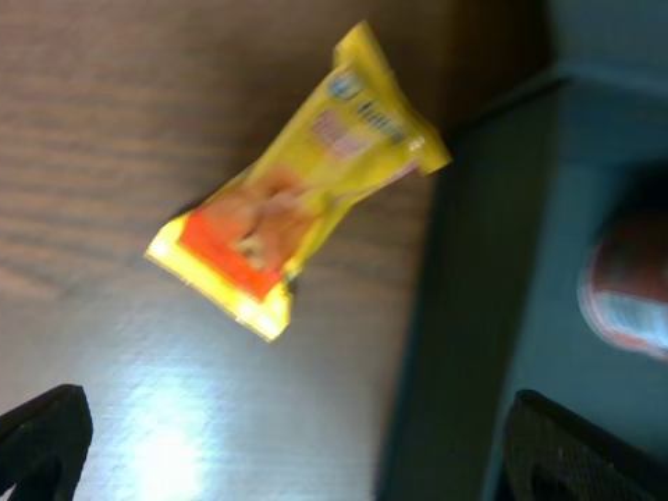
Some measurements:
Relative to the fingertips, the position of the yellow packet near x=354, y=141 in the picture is higher.
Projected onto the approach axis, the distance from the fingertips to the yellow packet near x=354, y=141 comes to 0.10m.
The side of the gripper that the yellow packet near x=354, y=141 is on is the right.
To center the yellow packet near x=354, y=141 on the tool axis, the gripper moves 0.02m right and 0.03m up.
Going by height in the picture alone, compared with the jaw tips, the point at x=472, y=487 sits lower.
